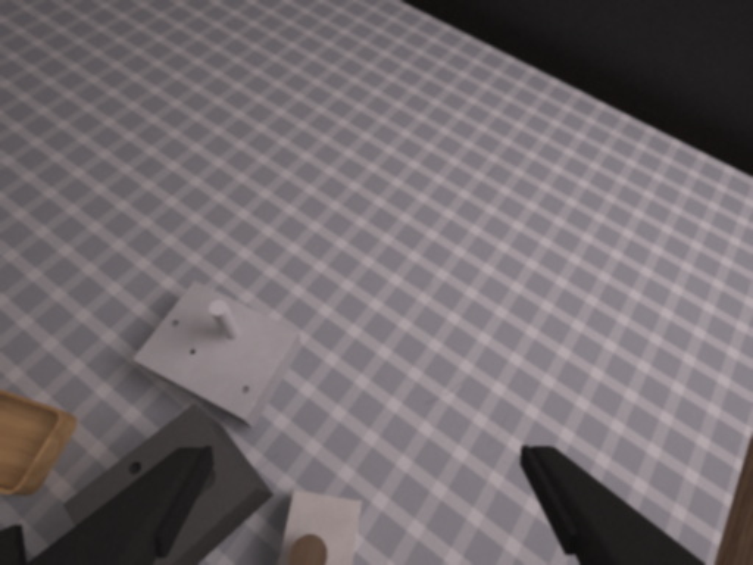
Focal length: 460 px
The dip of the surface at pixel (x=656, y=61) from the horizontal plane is 90°.
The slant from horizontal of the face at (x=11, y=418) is 0°.
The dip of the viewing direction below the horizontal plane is 62°.
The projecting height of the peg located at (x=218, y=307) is 4 cm.
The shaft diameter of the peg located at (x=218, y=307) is 1 cm.
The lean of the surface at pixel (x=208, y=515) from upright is 89°.
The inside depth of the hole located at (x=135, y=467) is 1 cm.
